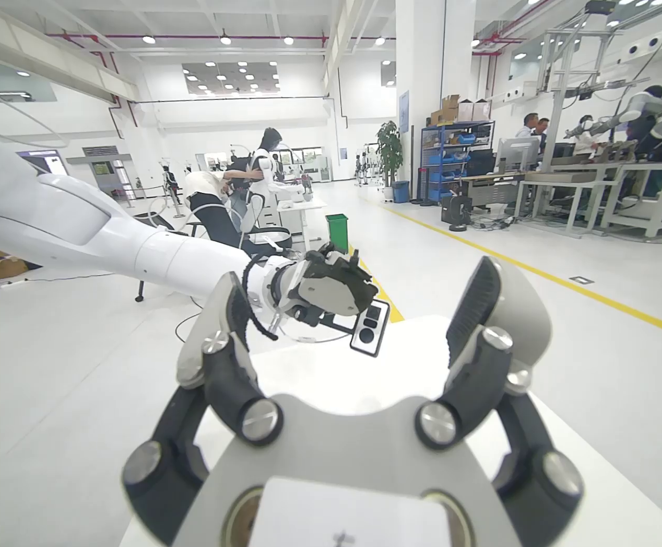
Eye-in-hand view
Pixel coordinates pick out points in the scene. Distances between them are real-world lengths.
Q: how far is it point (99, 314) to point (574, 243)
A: 484.0 centimeters
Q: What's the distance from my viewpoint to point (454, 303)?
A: 175.8 centimeters
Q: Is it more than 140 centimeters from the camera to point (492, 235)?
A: Yes
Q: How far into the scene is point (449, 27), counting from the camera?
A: 357.2 centimeters
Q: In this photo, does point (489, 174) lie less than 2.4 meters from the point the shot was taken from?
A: No
